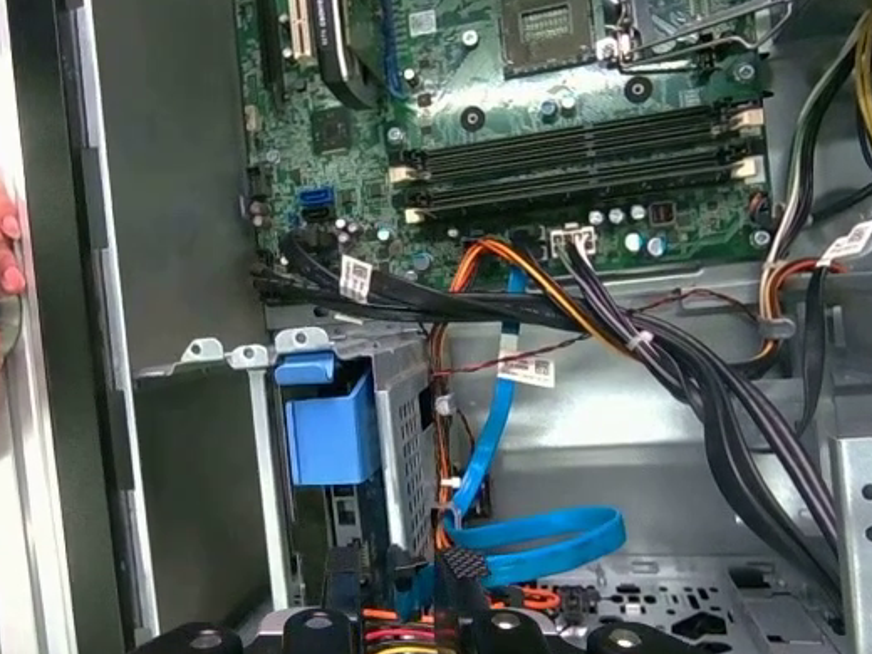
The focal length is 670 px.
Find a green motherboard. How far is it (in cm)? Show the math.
Location: (492, 116)
Endpoints: (243, 98), (762, 98)
Apparent size = 762 - 243 = 519 px
Real size ≈ 24.7 cm
Distance = focal length * real size / apparent size = 670 * 24.7 / 519 = 31.9 cm
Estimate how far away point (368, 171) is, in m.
0.339
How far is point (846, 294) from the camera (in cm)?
22.0
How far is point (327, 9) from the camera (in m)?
0.270
